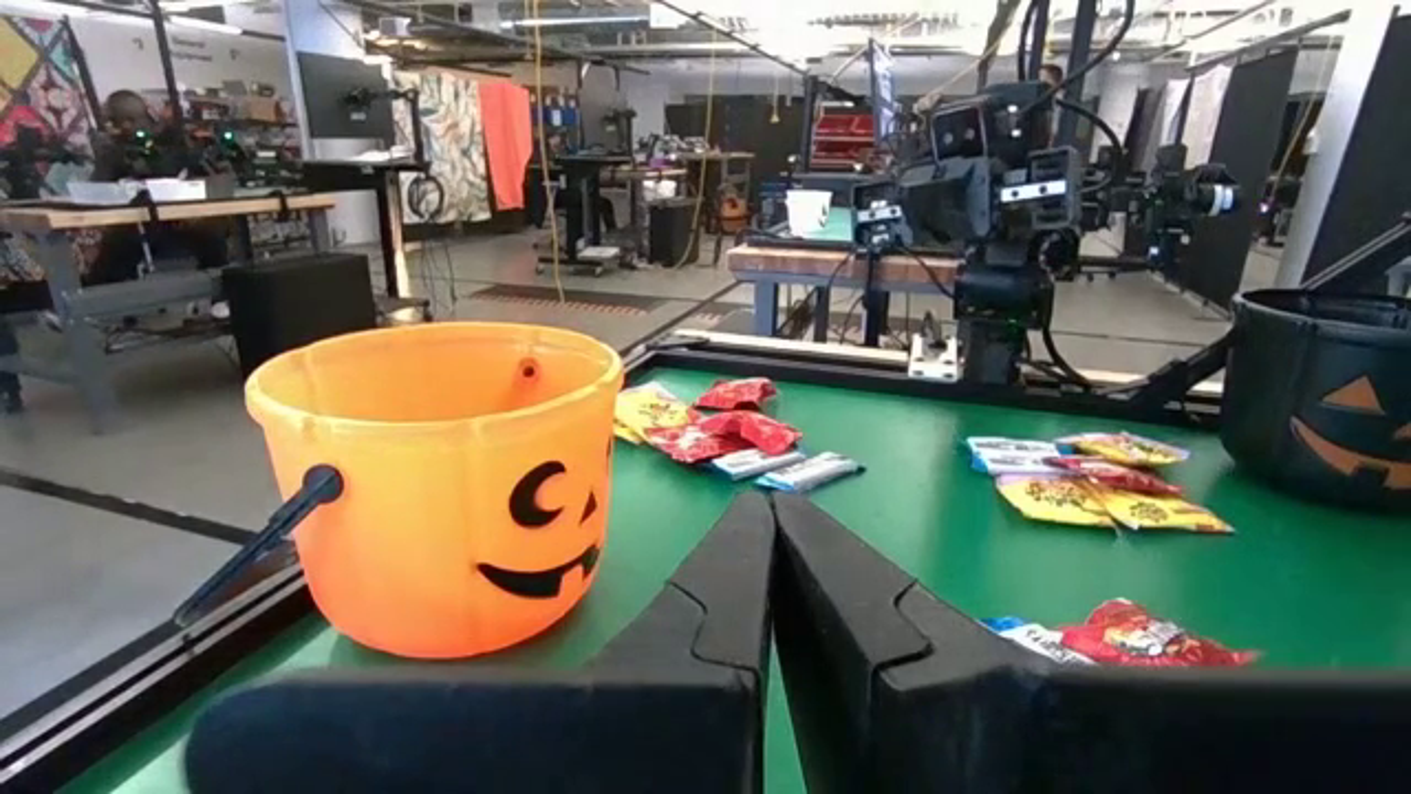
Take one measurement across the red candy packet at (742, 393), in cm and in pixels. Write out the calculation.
True size ≈ 6.8 cm
Edge pixels: (706, 393), (774, 393)
Apparent size = 774 − 706 = 68 px
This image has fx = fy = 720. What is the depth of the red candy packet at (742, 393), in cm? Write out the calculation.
Distance = focal length × true size / apparent size = 720 × 6.8 / 68 = 72.0 cm
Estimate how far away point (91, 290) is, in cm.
283.2
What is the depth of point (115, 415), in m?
2.96
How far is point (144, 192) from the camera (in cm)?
264.4
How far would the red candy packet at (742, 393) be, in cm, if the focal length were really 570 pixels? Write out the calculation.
Distance = focal length × true size / apparent size = 570 × 6.8 / 68 = 57.0 cm
